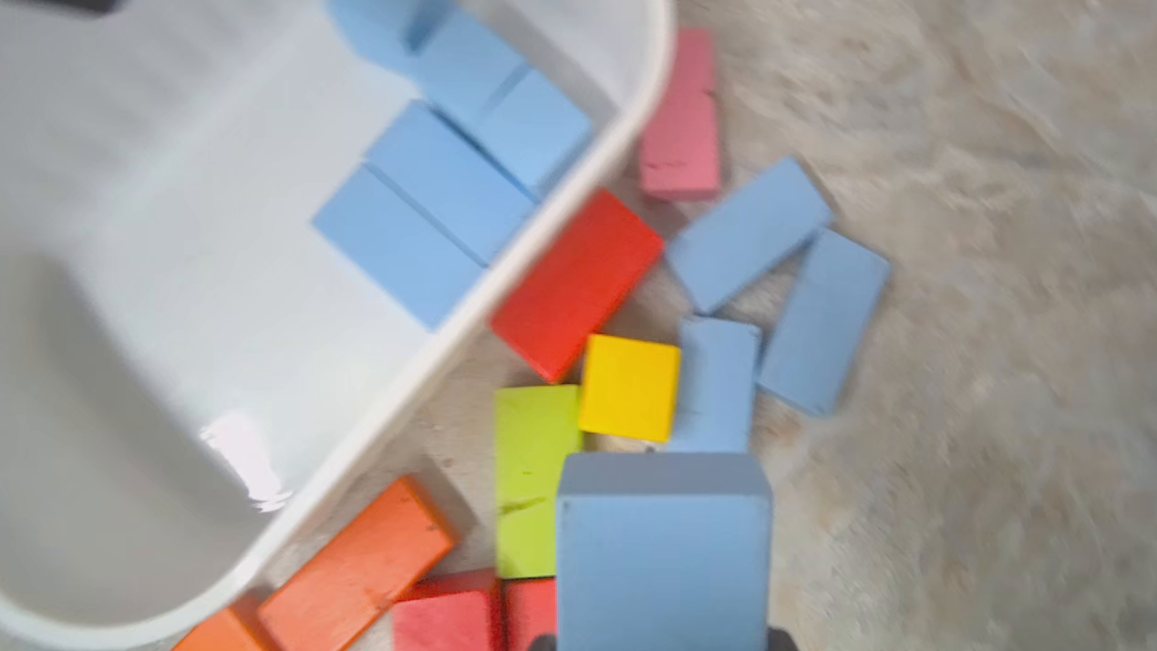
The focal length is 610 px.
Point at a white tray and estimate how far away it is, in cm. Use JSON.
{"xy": [87, 309], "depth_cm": 22.9}
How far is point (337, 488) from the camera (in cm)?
18.6
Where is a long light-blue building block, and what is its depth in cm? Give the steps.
Position in the image: (428, 160)
Edge pixels: (423, 212), (478, 151)
Span in pixels = √((478 - 423)² + (212 - 151)²) = 82 px
Actual span ≈ 2.8 cm
Depth = focal length × actual span / span in pixels = 610 × 2.8 / 82 = 20.8 cm
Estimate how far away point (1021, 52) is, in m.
0.264
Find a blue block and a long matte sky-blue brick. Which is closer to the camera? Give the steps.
Blue block: at (665, 521), depth ≈ 8.0 cm
Long matte sky-blue brick: at (774, 214), depth ≈ 23.3 cm
Depths: 8.0 < 23.3
Answer: blue block
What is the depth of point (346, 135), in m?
0.244
